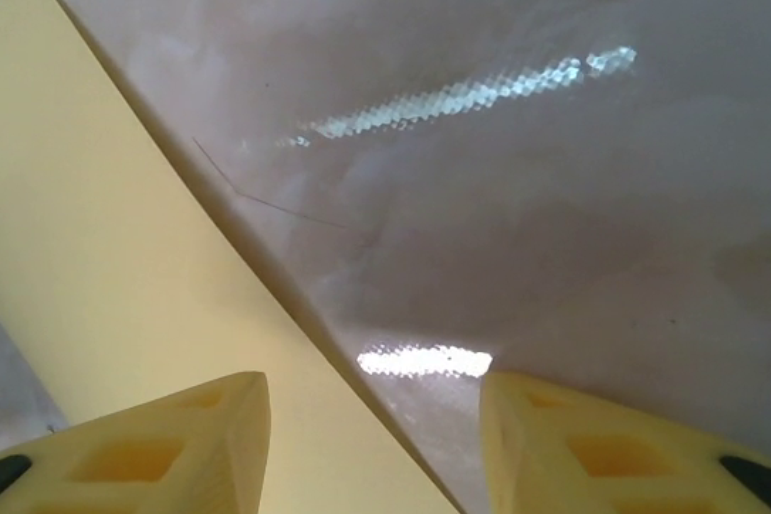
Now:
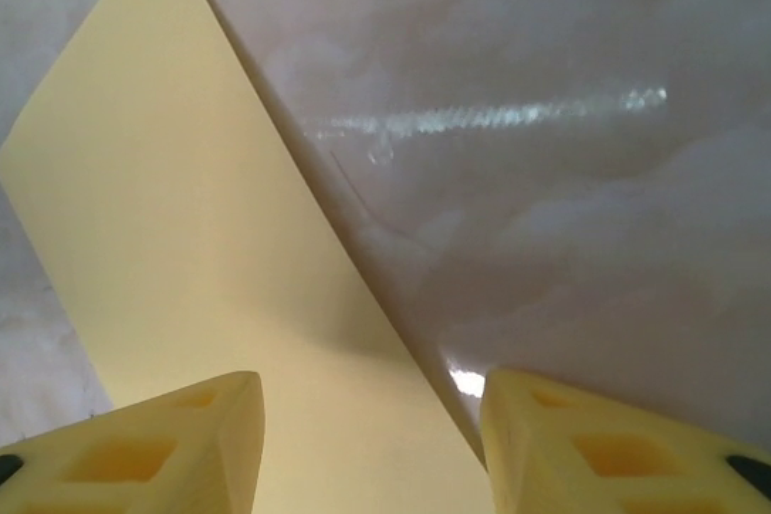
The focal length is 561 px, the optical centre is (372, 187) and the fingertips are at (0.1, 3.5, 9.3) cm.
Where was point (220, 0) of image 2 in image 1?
[80, 15]
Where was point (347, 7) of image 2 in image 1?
[181, 4]
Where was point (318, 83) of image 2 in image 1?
[171, 76]
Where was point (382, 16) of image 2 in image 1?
[210, 7]
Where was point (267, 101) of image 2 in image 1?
[134, 100]
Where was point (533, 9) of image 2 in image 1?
out of view
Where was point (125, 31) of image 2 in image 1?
[7, 56]
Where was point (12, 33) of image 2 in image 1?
out of view
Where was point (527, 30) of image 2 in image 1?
[322, 1]
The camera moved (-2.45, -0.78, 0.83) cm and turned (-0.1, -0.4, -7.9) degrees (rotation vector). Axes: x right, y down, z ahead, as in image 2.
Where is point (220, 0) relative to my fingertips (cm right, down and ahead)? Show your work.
Same point in image 1: (80, 15)
Lens distortion: small
Corrected for the turn = (80, 15) rotated by (0.1, 0.4, 7.9) degrees = (111, -24)
Disparity in x = 111 − 220 = -109 px
Pixels from centre = 111 − 372 = -261 px
Depth = (focal length × move right − pixels from centre × move ahead) / disparity = (561 × (-2.45) − (-261) × 0.83) / (-109) = (-1374.45 − (-216.63)) / (-109) = -1157.82 / (-109) = 10.6 cm
Right of the camera = (x − centre x) × depth / focal length = (220 − 372) × 10.6 / 561 = -2.9 cm
Down from the camera = (y − centre y) × depth / focal length = (0 − 187) × 10.6 / 561 = -3.5 cm
Offset = (right, down, depth) − fingertips = (-2.9, -3.5, 10.6) − (0.1, 3.5, 9.3) = (-3.0, -7.0, 1.3) cm
Is that point where the fingertips would close? no
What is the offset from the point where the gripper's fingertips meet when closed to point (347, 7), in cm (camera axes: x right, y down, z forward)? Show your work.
Same point in image 1: (181, 4)
Lens distortion: small
Corrected for the turn = (181, 4) rotated by (0.1, 0.4, 7.9) degrees = (212, -21)
Disparity in x = 212 − 347 = -135 px
Pixels from centre = 212 − 372 = -160 px
Depth = (focal length × move right − pixels from centre × move ahead) / disparity = (561 × (-2.45) − (-160) × 0.83) / (-135) = (-1374.45 − (-132.8)) / (-135) = -1241.65 / (-135) = 9.2 cm
Right of the camera = (x − centre x) × depth / focal length = (347 − 372) × 9.2 / 561 = -0.4 cm
Down from the camera = (y − centre y) × depth / focal length = (7 − 187) × 9.2 / 561 = -3.0 cm
Offset = (right, down, depth) − fingertips = (-0.4, -3.0, 9.2) − (0.1, 3.5, 9.3) = (-0.5, -6.5, -0.1) cm
Is that point where the fingertips would close? no
